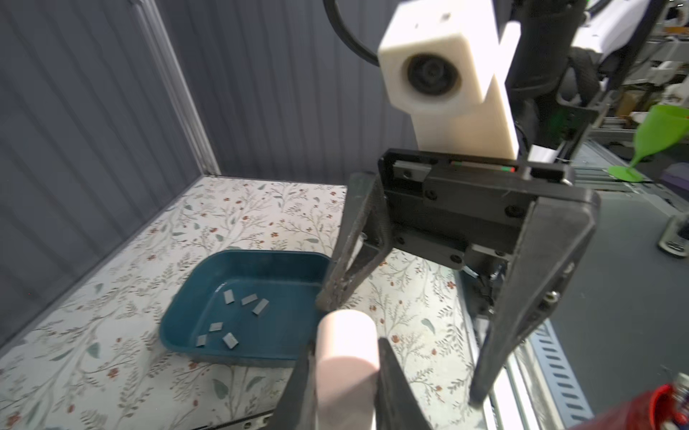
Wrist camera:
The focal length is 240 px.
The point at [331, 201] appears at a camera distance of 64.3 centimetres.
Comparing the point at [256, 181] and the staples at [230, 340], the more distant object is the point at [256, 181].
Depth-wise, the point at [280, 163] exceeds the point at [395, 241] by 58.9 centimetres.
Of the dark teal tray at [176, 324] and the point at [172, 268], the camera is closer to the dark teal tray at [176, 324].
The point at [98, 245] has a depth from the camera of 53.1 centimetres.
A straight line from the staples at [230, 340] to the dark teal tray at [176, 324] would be 7.9 centimetres long.
